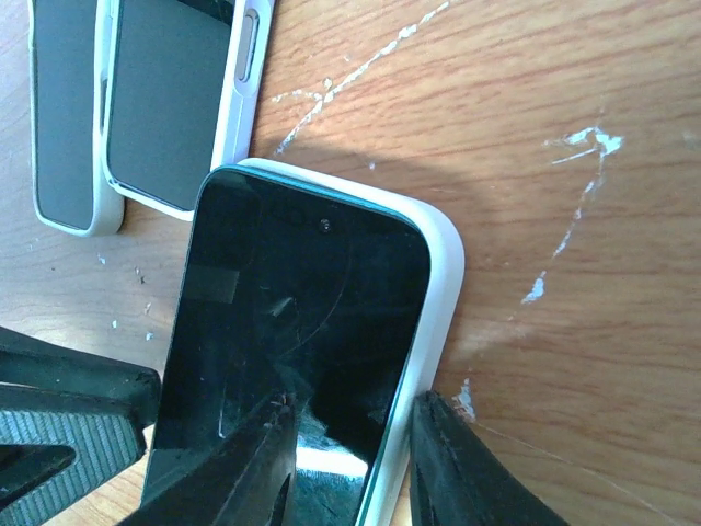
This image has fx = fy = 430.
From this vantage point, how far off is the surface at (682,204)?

70 millimeters.

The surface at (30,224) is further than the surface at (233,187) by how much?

137 millimeters.

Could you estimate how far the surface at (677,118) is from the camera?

70 millimeters.

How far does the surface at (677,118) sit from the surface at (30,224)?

301 millimeters.

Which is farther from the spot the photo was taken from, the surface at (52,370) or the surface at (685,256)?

The surface at (52,370).

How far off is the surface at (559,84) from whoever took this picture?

81 millimeters.

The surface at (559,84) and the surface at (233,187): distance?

78 millimeters.

